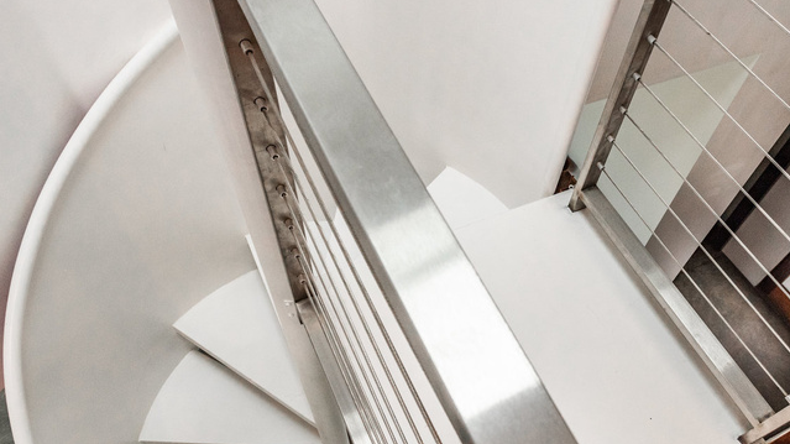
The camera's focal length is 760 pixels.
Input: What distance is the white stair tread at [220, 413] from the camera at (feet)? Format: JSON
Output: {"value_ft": 10.1}
